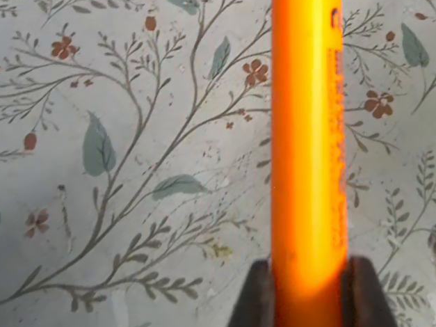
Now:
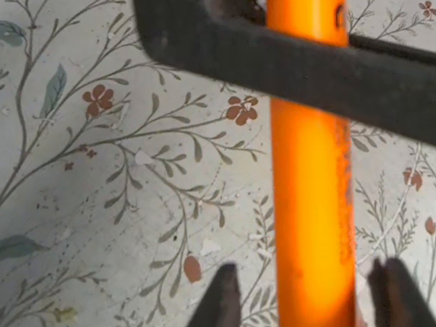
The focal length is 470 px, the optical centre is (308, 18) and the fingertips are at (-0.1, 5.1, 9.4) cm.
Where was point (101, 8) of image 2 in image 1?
out of view
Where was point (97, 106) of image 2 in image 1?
[254, 78]
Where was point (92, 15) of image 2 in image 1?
out of view
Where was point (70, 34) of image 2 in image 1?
[234, 11]
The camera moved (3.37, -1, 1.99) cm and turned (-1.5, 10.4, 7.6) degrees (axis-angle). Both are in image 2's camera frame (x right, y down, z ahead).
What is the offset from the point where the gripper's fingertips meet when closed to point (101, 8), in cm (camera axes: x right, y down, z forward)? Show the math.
Same point in image 1: out of view, so can't triangulate
Depth ≈ 27.8 cm
Right of the camera = (x - centre x) × depth / focal length = (101 - 308) × 27.8 / 470 = -12.2 cm
Down from the camera = (y - centre y) × depth / focal length = (8 - 18) × 27.8 / 470 = -0.6 cm
From the fingertips = (right, down, depth) - fingertips = (-12.2, -0.6, 27.8) - (-0.1, 5.1, 9.4) = (-12.1, -5.7, 18.4) cm
Would closing now pinch that exact spot? no
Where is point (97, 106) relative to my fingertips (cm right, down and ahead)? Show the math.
Same point in image 1: (254, 78)
Lens distortion: small
With the camera's turn undone = (254, 78) rotated by (1.5, -10.4, -7.6) degrees = (173, 80)
Disparity in x = 173 - 97 = 76 px
Pixels from centre = 173 - 308 = -135 px
Depth = (focal length × move right - pixels from centre × move ahead) / disparity = (470 × 3.37 - (-135) × 1.99) / 76 = (1583.9 - (-268.65)) / 76 = 1852.55 / 76 = 24.4 cm
Right of the camera ≈ -10.9 cm
Down from the camera ≈ 4.3 cm
From the fingertips = (right, down, depth) - fingertips = (-10.9, 4.3, 24.4) - (-0.1, 5.1, 9.4) = (-10.8, -0.8, 15.0) cm
Would closing now pinch that exact spot? no
